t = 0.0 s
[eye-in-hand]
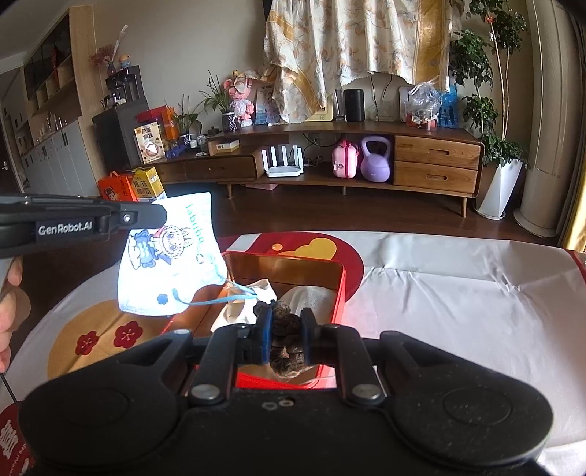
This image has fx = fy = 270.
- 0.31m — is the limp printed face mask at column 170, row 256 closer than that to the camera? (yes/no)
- yes
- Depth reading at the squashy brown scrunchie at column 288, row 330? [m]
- 0.13m
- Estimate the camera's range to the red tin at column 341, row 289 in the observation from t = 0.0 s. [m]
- 0.30m
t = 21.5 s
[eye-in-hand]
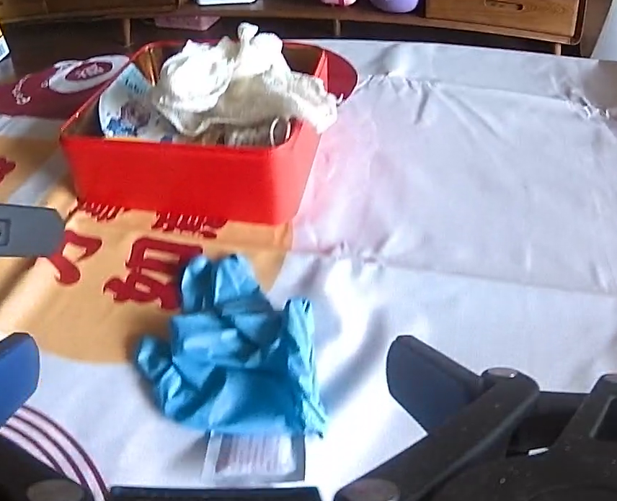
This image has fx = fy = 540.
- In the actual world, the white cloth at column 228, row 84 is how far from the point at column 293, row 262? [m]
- 0.13m
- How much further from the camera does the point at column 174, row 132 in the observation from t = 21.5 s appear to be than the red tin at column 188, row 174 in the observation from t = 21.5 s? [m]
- 0.07m
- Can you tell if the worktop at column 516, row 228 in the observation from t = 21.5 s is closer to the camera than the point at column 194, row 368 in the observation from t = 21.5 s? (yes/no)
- no
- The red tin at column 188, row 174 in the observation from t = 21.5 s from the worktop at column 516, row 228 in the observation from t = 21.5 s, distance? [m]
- 0.23m
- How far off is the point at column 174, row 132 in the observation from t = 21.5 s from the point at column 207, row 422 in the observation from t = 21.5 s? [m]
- 0.26m
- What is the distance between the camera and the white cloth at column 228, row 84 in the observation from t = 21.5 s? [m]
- 0.36m
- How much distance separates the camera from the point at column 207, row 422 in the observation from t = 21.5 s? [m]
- 0.25m
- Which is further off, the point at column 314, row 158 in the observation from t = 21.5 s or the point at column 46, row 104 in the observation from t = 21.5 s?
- the point at column 46, row 104 in the observation from t = 21.5 s
